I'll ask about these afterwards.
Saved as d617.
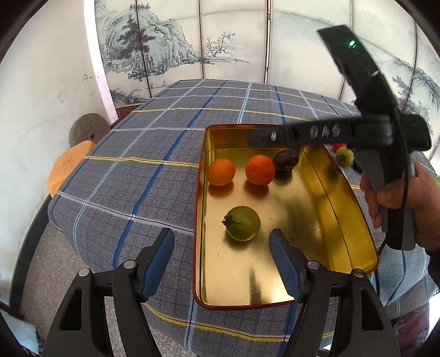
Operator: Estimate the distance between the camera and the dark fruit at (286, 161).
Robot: Approximately 22.6cm.
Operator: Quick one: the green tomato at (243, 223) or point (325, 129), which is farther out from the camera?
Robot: The green tomato at (243, 223).
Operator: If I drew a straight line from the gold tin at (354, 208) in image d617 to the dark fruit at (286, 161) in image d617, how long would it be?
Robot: Approximately 11.6cm.
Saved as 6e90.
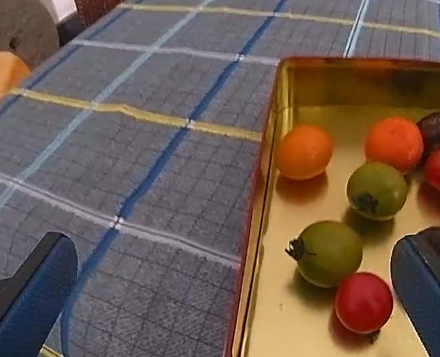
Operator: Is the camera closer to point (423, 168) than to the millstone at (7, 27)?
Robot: Yes.
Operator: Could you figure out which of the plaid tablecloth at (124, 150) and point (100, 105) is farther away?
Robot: Point (100, 105).
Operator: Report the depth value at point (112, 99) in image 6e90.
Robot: Approximately 36.8cm.
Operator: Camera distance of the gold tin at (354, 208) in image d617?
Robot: Approximately 14.6cm.
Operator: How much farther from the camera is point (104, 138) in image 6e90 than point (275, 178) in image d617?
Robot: 9.3cm.
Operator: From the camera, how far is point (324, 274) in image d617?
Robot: Approximately 6.1cm.
